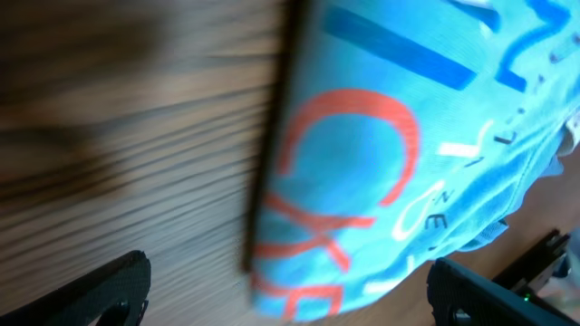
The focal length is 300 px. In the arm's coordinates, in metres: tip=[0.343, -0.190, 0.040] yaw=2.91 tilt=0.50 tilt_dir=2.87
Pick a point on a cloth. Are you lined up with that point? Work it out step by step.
Cloth: pixel (433, 91)
Spot straight below the gripper: (237, 194)
Gap right in the picture ≈ 0.061 m
Gap up in the picture ≈ 0.049 m
Picture right, in the arm's axes = (cos(yaw), sin(yaw)) = (cos(2.91), sin(2.91)) = (-0.973, 0.230)
Picture up, in the arm's axes = (-sin(yaw), cos(yaw)) = (-0.230, -0.973)
Move = gap right × picture right + gap up × picture up = 0.061 × (-0.973, 0.230) + 0.049 × (-0.230, -0.973) = (-0.071, -0.034) m
Target = tip + move = (0.343, -0.190) + (-0.071, -0.034) = (0.272, -0.224) m
Distance to move = √((-0.071)² + (-0.034)²) = 0.079 m
Lined up (within 0.02 m)? 0.079 ≥ 0.02, so no
